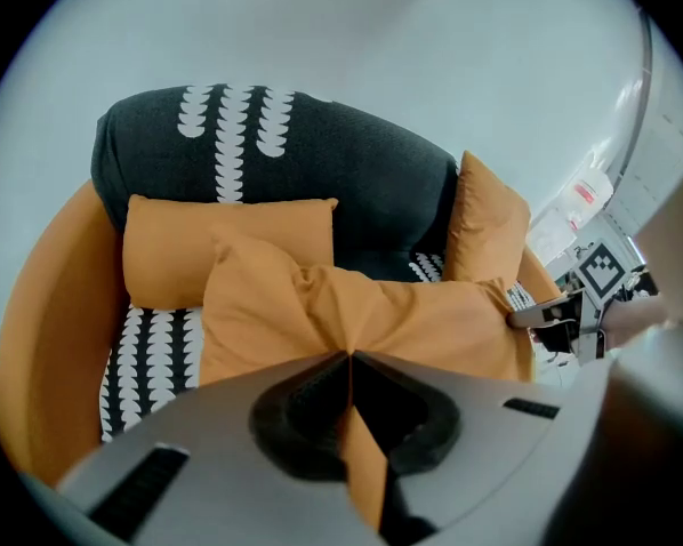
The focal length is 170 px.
> Find the difference in distance from the camera, the spot at x=474, y=231 versus the spot at x=189, y=225. Give it in cm. Format: JSON
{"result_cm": 14.2}
> Which of the spot at x=460, y=245 and the spot at x=209, y=199 is at the greater distance from the camera? Format: JSON
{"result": "spot at x=460, y=245"}
> Tell me which of the spot at x=326, y=197 and the spot at x=226, y=151 is more distant from the lens. Format: JSON
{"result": "spot at x=326, y=197"}
> How far away does the spot at x=408, y=274 sit from the point where this was shot (cm)? Format: JSON
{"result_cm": 45.2}
> what's the real distance the spot at x=460, y=245 to the spot at x=189, y=225
Give it in cm. Format: JSON
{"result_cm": 53.5}
